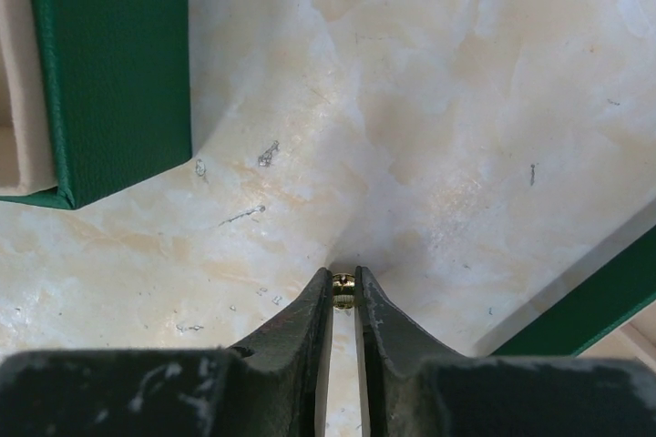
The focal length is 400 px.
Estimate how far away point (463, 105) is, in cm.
12.8
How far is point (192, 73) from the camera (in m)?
0.129
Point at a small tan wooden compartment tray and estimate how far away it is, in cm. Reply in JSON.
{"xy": [624, 274], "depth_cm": 13.5}
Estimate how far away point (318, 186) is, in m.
0.140
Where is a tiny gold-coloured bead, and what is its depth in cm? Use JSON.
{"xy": [342, 289], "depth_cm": 14.6}
